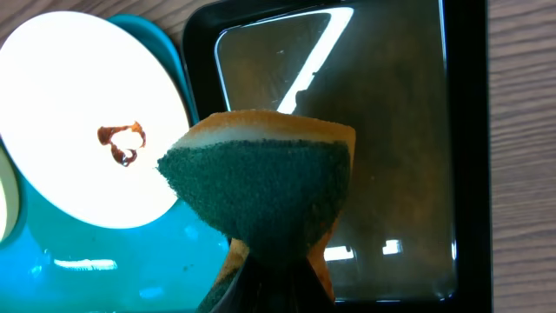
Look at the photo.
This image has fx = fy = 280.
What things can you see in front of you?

I can see a green-and-orange sponge, a white plate with a brown smear, a blue tray, a black tray and a wooden surface.

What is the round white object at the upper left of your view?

It is a white plate with a reddish-brown smear on it.

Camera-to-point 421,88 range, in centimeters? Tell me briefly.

The scene depth at point 421,88 is 20.7 cm.

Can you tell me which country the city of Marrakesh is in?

Morocco

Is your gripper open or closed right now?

It is closed around something.

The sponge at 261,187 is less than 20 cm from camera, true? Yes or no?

Yes

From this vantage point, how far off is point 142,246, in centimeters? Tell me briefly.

The depth of point 142,246 is 29.1 cm.

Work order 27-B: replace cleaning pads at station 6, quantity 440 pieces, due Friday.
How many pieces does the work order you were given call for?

The work order calls for 440 pieces.

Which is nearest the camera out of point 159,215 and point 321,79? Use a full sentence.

Of point 321,79 and point 159,215, the one nearer the lens is point 321,79.

